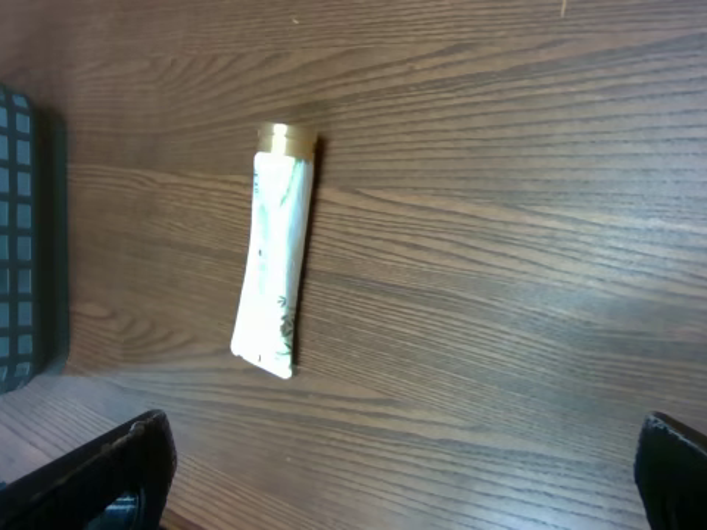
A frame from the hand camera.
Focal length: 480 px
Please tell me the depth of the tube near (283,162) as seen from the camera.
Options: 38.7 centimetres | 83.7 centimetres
38.7 centimetres
